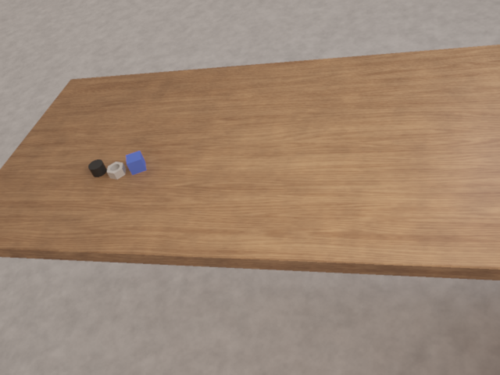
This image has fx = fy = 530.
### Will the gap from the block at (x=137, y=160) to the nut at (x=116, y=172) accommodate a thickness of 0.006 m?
Yes.

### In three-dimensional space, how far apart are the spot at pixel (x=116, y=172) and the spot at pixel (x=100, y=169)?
0.044 m.

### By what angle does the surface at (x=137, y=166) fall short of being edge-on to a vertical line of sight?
0°.

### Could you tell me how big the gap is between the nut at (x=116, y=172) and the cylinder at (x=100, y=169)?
0.012 m.

